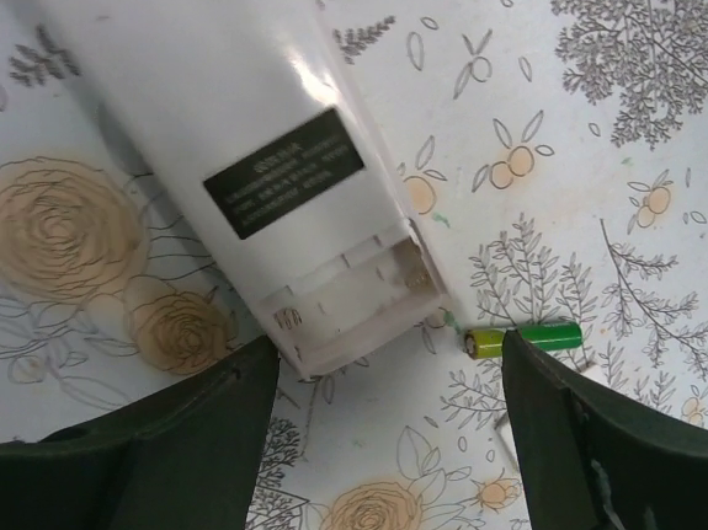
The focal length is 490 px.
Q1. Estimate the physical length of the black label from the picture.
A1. 3.6 centimeters

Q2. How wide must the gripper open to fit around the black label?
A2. 1.6 centimeters

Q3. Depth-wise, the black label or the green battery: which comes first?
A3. the black label

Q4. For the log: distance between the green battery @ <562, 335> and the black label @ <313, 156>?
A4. 10.8 centimeters

